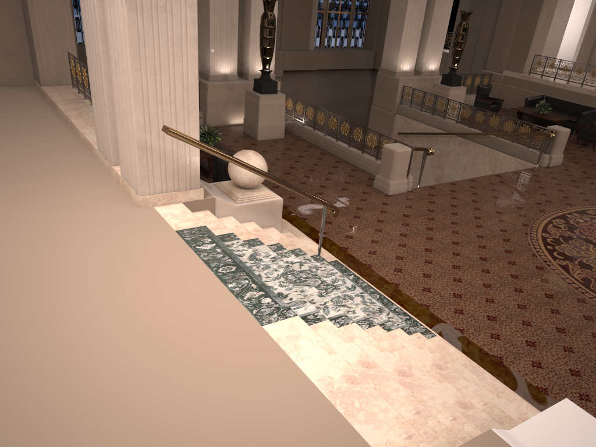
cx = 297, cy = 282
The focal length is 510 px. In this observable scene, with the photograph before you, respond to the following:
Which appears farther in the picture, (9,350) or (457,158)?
(457,158)

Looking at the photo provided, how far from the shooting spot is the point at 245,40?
1216 centimetres

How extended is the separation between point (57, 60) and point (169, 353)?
8.30 metres

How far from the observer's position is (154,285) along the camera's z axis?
428cm

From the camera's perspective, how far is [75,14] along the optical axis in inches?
635

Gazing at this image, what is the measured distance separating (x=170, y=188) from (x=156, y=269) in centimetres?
150

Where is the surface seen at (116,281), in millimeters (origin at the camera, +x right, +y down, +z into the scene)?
(-1512, -3, 4276)

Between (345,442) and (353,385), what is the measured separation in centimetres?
50

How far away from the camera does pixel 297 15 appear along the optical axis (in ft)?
63.6

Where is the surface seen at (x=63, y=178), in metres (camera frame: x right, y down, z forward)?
(-2.79, -1.24, 6.11)

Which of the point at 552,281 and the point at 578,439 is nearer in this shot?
the point at 578,439

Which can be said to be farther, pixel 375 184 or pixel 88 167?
pixel 375 184

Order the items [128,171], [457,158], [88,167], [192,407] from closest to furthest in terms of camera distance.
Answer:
[192,407] → [128,171] → [88,167] → [457,158]

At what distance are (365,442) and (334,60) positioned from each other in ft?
67.3

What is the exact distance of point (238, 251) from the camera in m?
5.20

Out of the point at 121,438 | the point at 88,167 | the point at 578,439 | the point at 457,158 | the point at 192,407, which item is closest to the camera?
the point at 121,438

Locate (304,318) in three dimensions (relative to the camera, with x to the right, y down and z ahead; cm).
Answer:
(5, 30, 429)

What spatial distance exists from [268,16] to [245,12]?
1665mm

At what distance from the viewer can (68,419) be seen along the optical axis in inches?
117

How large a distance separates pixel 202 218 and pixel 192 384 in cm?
288

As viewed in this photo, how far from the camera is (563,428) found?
347 cm

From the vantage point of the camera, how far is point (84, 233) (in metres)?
4.97

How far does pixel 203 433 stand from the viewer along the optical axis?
2.97m
